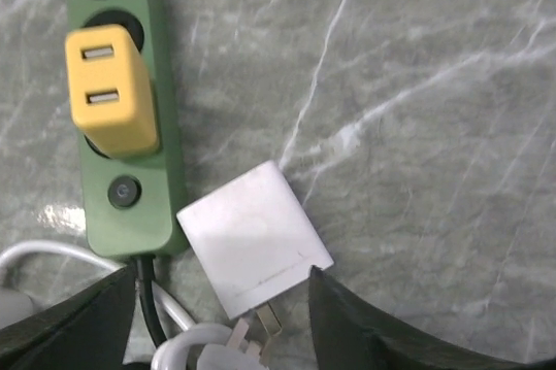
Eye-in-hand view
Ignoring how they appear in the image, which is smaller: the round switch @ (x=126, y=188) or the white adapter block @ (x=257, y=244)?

round switch

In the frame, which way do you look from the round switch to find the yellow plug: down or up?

up

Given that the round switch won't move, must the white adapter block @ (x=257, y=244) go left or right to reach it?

left

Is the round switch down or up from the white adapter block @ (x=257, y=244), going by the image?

up

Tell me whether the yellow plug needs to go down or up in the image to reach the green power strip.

down

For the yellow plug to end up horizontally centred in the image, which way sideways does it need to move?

right

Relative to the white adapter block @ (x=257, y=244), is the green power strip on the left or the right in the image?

left

